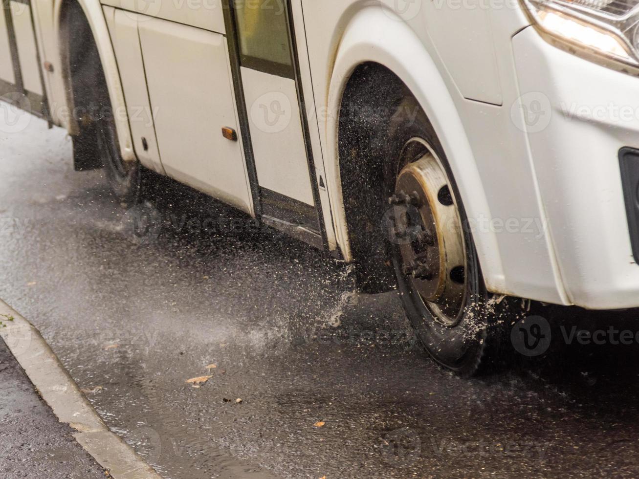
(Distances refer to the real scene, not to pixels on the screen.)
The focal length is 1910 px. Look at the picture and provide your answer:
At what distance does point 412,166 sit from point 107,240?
5798 mm

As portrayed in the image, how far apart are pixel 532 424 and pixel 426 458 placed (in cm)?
47

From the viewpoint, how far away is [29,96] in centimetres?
1505

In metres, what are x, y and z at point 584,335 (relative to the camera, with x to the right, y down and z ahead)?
(1.06, 0.38, 7.66)

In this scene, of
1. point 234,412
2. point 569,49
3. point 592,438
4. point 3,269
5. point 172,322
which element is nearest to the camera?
point 569,49

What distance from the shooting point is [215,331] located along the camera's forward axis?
30.1 ft

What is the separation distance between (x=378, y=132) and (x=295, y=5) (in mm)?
600

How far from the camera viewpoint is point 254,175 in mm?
9045

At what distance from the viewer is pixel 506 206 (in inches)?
225

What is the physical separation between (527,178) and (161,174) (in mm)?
6226

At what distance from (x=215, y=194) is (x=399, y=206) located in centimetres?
302

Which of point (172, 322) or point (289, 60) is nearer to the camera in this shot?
point (289, 60)

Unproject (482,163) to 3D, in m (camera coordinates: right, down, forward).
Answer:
(0.50, -0.23, 5.82)

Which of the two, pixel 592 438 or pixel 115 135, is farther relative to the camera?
pixel 115 135

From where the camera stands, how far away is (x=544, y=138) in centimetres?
530

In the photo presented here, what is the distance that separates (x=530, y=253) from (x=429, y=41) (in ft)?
2.55

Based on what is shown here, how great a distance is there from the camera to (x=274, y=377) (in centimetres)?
798

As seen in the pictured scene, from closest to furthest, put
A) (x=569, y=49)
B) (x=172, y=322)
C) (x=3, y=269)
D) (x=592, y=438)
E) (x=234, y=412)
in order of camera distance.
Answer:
1. (x=569, y=49)
2. (x=592, y=438)
3. (x=234, y=412)
4. (x=172, y=322)
5. (x=3, y=269)

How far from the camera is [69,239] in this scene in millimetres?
12745

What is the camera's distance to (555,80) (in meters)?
5.15

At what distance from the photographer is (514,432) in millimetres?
6490

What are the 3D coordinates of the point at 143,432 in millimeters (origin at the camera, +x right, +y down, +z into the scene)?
(-673, 741, 7311)

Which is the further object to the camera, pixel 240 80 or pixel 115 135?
pixel 115 135
